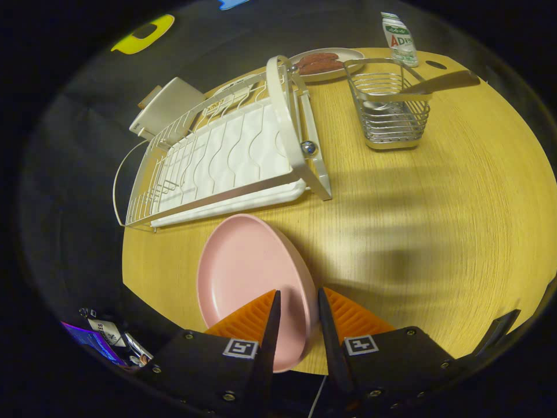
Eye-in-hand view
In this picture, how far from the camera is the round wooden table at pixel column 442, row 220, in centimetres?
Approx. 13.6 cm

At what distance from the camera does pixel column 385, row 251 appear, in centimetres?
Approx. 15.8 cm

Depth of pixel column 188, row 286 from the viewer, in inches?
Approx. 10.9 in

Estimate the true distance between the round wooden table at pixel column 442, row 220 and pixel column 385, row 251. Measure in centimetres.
Approx. 7.2 cm

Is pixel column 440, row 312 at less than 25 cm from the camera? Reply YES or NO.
YES

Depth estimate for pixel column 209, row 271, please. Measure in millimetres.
Approx. 238 mm

